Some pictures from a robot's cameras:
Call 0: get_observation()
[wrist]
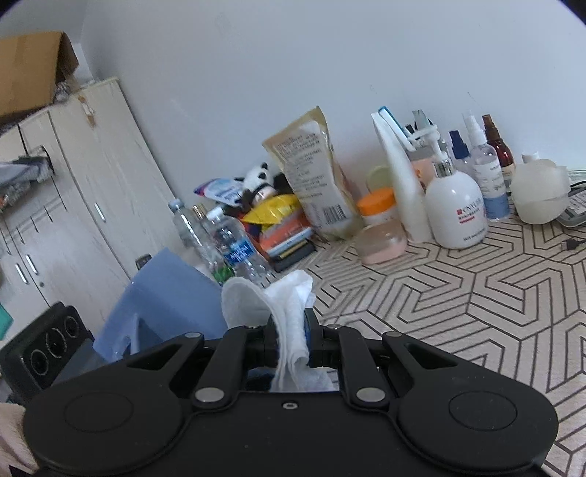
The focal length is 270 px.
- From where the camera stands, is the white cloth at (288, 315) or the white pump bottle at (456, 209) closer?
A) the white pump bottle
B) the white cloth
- B
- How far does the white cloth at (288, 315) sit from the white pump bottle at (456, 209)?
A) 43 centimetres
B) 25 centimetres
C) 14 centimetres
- B
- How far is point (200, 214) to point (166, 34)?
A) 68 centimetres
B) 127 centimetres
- A
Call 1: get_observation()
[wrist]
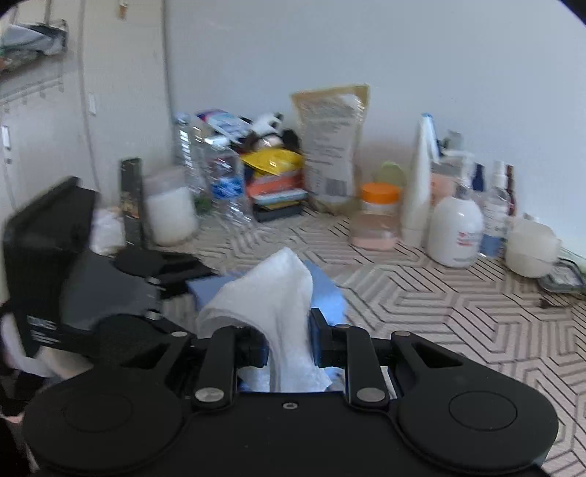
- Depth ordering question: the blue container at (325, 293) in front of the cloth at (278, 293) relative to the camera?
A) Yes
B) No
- B
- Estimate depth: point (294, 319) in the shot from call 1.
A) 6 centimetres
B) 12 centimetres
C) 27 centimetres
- B
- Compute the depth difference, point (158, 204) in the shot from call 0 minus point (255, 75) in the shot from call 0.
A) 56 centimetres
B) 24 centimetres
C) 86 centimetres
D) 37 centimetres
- A
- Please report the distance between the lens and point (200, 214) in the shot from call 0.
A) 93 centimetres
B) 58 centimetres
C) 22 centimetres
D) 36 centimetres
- B
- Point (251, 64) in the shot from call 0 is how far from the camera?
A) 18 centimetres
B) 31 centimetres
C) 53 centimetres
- C
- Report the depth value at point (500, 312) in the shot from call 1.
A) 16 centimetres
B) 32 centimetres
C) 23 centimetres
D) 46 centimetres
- C
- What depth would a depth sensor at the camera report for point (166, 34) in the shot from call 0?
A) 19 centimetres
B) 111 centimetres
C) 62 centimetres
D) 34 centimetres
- C
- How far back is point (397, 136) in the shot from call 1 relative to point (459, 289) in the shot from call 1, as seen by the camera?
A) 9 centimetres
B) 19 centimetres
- B
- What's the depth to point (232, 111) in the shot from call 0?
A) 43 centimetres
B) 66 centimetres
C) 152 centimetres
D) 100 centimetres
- B
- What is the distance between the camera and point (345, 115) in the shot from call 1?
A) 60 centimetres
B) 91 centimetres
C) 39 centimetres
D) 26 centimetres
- C
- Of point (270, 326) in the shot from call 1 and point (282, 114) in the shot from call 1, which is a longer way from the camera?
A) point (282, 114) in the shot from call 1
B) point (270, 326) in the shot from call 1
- A
